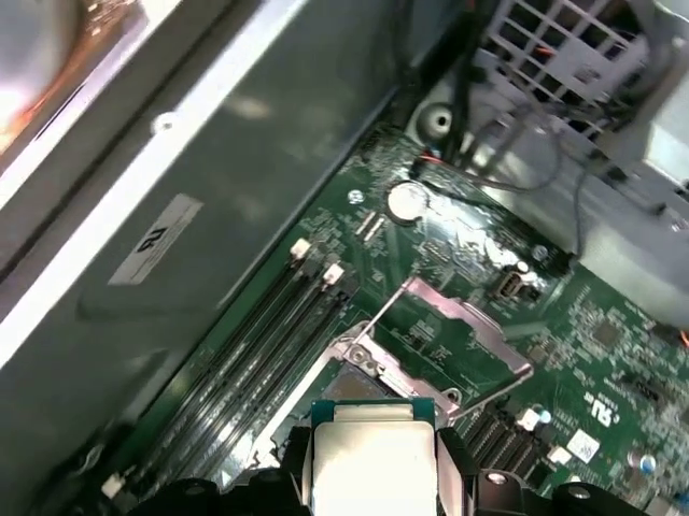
### Tell me the distance between the camera and the cpu cover @ column 491, row 338. I need it in centimeters.
22 cm

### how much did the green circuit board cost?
can't tell from the photo

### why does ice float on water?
water expands as it freezes, so ice is less dense than the liquid.

### distance camera the spot at pixel column 95, row 61
I need it in centimeters.
26 cm

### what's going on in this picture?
a gripper is holding a square metal-topped chip above a green motherboard inside a grey metal computer case, with memory slots, a round battery and some dark cables around it.

### Say the depth of the spot at pixel column 158, row 425. I need it in centimeters.
22 cm

### nearer the camera? the spot at pixel column 193, row 280 or the spot at pixel column 125, row 162
the spot at pixel column 125, row 162

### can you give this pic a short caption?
a gripper holds a chip over an open socket on a green circuit board.

